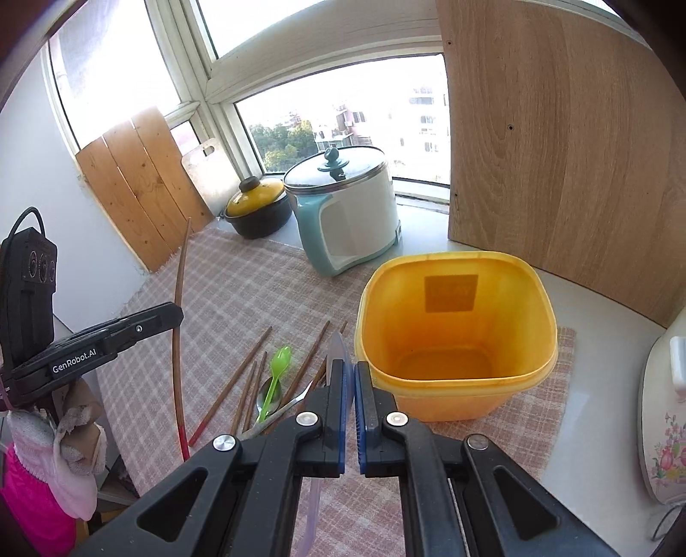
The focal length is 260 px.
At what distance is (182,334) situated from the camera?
0.429m

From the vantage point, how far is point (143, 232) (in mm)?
565

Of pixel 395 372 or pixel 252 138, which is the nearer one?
pixel 395 372

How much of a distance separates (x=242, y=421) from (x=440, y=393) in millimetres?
267

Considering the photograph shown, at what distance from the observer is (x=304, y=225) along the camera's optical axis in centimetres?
33.2

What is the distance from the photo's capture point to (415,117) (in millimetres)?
419

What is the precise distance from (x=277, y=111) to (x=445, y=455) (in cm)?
78.5

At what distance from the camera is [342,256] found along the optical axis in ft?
1.316

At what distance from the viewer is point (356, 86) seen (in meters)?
0.421

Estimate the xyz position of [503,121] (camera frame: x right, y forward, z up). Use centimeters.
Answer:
(21.0, 24.3, 23.4)

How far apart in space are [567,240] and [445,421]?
31.0 cm

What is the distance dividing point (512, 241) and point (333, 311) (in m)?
0.300

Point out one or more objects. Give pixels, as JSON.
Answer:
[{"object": "thin translucent spoon", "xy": [338, 349]}]

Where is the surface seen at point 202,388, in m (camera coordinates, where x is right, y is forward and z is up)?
(-0.218, 0.343, -0.138)

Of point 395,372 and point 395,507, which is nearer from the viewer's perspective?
point 395,507

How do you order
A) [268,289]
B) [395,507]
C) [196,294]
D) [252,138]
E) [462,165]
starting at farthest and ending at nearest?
[252,138], [196,294], [268,289], [462,165], [395,507]

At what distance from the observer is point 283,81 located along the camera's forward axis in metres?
0.460

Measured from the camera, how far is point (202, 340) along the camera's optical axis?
1.336ft
